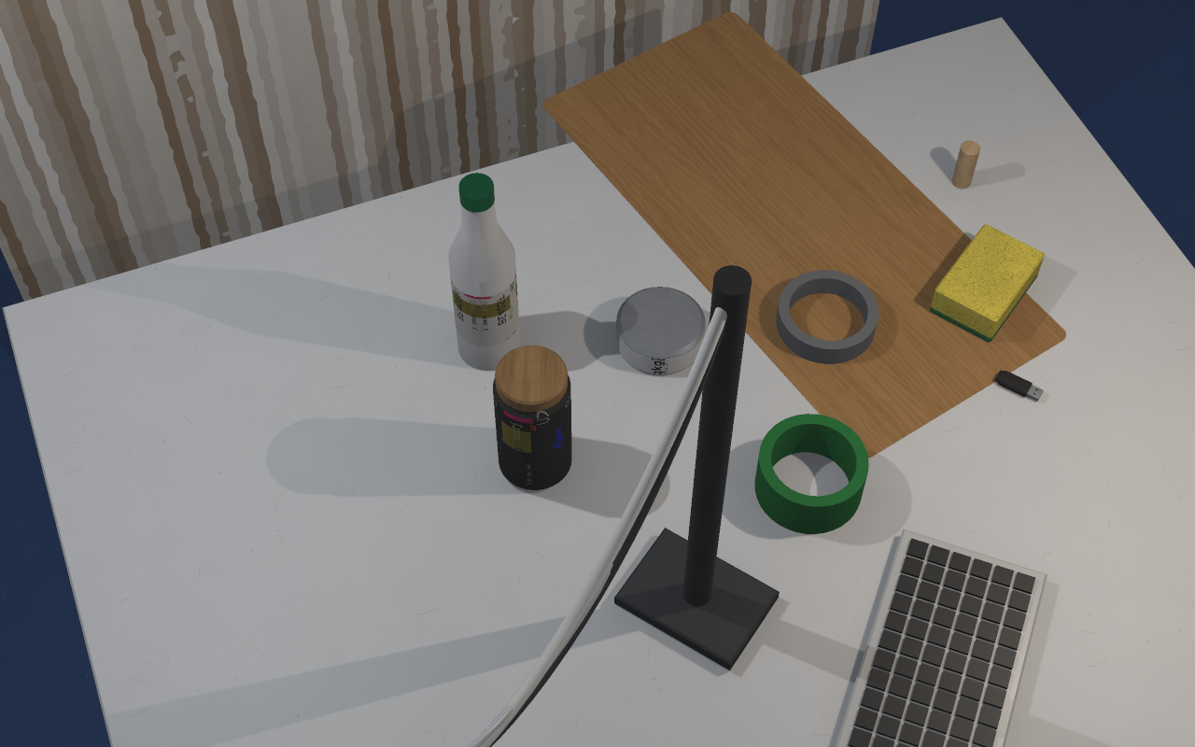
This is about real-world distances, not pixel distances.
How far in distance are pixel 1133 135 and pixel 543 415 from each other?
187.2 cm

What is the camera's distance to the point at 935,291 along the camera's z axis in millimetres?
1632

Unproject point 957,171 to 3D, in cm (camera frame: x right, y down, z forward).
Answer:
(36.9, -20.7, 173.6)

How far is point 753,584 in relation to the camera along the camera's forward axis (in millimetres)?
1468

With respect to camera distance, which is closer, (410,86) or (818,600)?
(818,600)

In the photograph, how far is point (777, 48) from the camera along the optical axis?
2.199 meters

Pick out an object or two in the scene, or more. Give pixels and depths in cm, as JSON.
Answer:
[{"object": "cylinder", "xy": [965, 164], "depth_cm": 172.1}]

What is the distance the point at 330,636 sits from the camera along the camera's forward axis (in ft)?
4.772

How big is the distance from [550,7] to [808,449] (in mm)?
703

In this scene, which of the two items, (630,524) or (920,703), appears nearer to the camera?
(630,524)

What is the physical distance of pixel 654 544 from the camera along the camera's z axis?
1491mm

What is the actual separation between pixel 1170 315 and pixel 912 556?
398 millimetres

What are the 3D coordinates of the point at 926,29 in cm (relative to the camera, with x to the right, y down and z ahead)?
(60.6, -63.3, 311.6)

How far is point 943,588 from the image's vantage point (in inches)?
57.67

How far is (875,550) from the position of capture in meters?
1.506

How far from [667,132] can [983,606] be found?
623mm

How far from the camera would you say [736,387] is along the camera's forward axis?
3.915 feet
